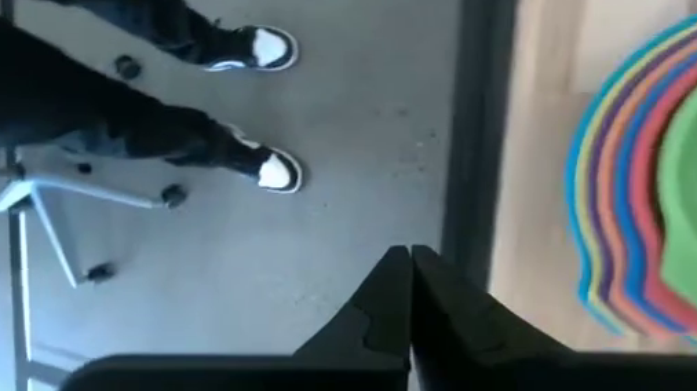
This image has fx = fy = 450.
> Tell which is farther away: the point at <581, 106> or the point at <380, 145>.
the point at <380, 145>
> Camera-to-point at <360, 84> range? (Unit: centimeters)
76.7 cm
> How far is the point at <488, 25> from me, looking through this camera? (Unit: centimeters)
16.7 cm
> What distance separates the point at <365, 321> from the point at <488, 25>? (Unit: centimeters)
14.0 cm
